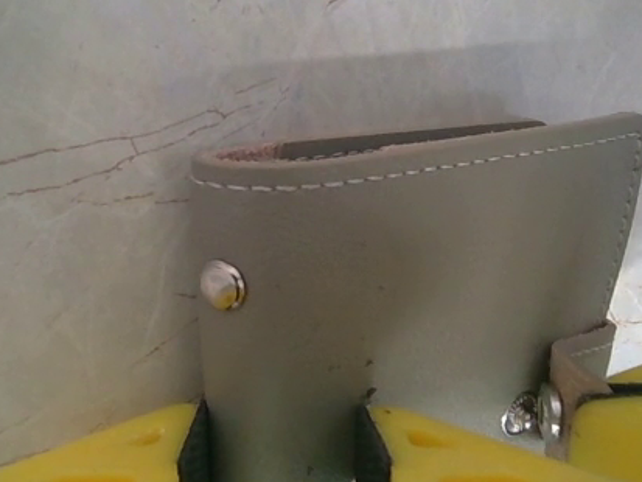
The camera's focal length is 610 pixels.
Work out how far the point at (364, 330) is from the grey holder at (414, 254). -> 13 mm
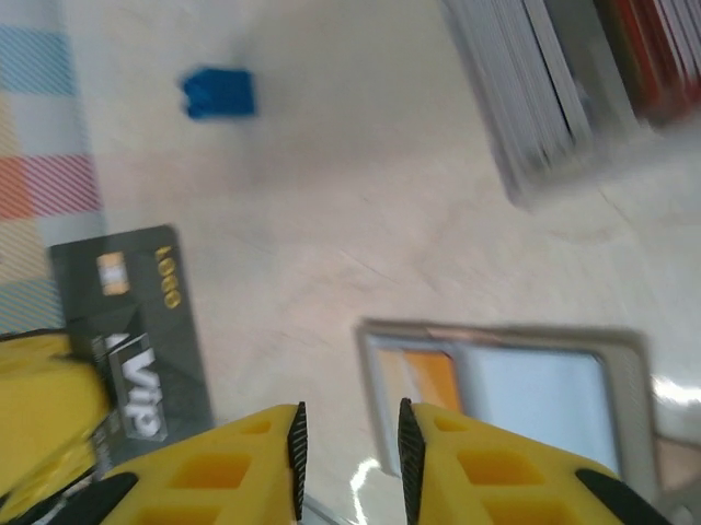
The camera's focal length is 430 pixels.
Work out how far the holder at (498, 335) is from the orange card at (432, 377). -> 53 mm
